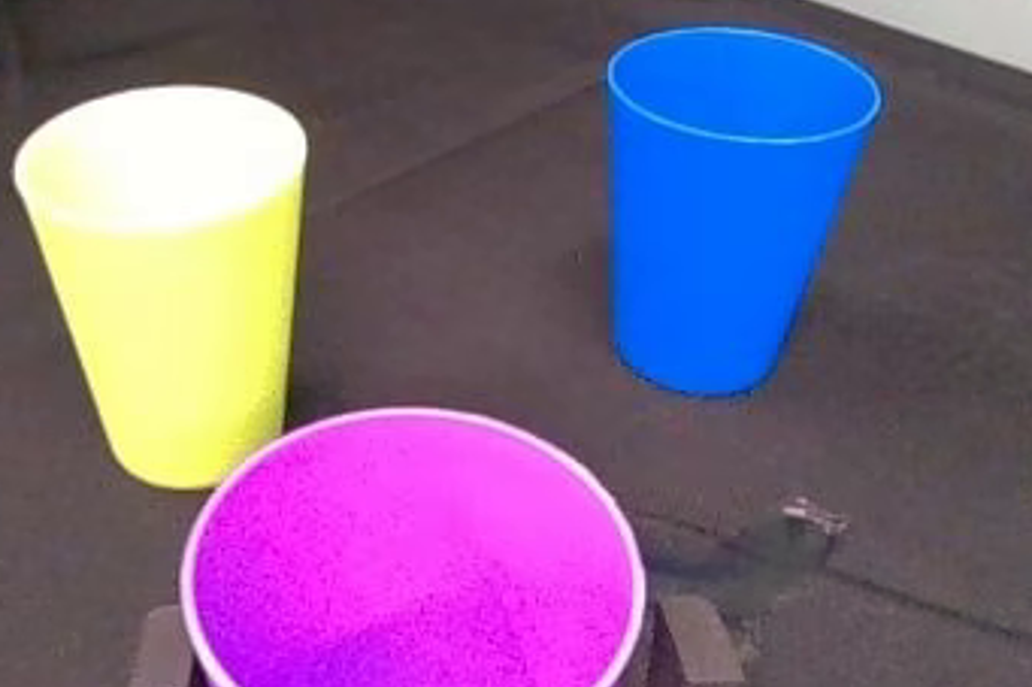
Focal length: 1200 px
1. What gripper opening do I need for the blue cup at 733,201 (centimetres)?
5.4 centimetres
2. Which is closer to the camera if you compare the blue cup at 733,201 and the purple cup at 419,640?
the purple cup
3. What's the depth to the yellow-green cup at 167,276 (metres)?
0.242 metres
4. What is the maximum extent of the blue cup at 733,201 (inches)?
3.8 inches
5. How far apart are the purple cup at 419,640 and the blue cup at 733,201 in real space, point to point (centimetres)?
12.7 centimetres
